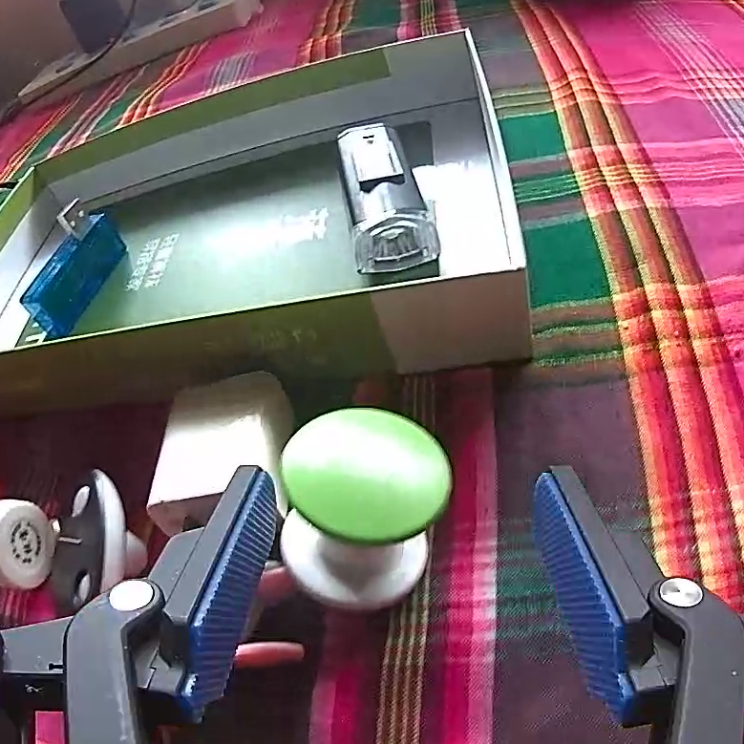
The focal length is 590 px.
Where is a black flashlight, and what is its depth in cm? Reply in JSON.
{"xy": [390, 201], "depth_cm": 18.2}
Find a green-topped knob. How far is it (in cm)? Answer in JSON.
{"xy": [364, 474], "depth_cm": 11.0}
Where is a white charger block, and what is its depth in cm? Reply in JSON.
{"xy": [222, 445], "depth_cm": 13.8}
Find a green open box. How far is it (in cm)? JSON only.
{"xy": [211, 360], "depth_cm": 16.2}
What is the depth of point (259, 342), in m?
0.155
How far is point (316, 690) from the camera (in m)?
0.115
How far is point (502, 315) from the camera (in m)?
0.147
